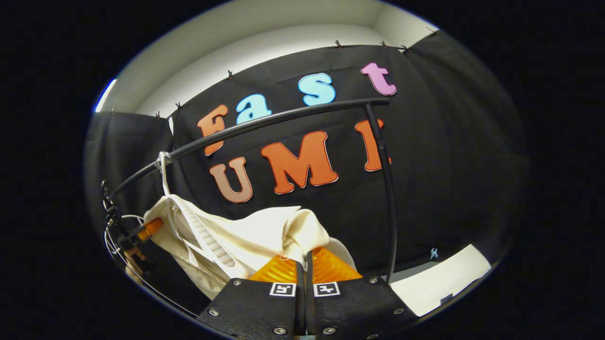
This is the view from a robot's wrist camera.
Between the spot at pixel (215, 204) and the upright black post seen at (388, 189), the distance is 107.1 cm.
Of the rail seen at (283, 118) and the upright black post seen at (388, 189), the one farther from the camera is the upright black post.
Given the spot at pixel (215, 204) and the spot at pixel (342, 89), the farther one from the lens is the spot at pixel (215, 204).
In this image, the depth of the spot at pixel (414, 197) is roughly 76.8 cm.
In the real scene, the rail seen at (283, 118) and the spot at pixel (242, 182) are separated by 76.2 cm, point to point.
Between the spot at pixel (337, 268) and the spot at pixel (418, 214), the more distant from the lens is the spot at pixel (418, 214).
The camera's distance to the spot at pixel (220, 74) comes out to 78.4 cm.
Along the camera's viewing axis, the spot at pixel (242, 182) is 88.8 cm out.
